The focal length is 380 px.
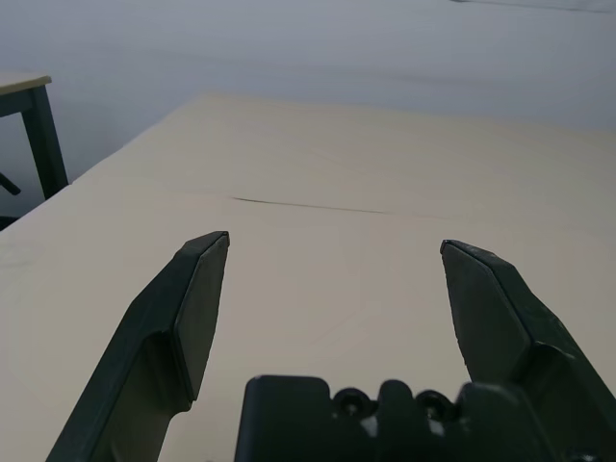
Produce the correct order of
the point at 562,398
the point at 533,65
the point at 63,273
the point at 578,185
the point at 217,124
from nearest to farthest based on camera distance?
the point at 562,398
the point at 63,273
the point at 578,185
the point at 217,124
the point at 533,65

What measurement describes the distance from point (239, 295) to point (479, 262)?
20.5 cm

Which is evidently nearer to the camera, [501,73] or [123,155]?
[123,155]

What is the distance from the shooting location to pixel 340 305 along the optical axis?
0.901 ft

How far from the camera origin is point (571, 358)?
0.071 meters

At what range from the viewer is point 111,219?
36.4 centimetres

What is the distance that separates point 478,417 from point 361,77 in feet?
3.115

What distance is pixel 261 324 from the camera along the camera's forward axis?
0.253m

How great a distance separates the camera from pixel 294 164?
0.523 metres

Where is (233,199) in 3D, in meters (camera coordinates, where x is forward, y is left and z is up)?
(0.418, 0.082, 0.038)

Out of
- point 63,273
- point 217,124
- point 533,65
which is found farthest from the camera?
point 533,65

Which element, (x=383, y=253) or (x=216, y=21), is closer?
(x=383, y=253)

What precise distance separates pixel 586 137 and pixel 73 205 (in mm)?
856

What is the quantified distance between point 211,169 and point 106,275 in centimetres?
23.5

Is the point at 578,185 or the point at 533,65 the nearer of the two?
the point at 578,185

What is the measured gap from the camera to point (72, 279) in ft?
0.921

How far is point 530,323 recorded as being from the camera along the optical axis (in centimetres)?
7.9

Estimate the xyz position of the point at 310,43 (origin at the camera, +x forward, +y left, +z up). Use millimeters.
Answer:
(903, -5, 455)

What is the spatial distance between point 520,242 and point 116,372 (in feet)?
1.260

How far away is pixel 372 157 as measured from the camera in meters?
0.562

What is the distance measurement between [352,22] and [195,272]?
916 mm

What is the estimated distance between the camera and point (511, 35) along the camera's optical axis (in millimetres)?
809

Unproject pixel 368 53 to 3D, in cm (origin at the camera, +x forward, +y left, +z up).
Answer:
(88.2, -14.0, 42.2)
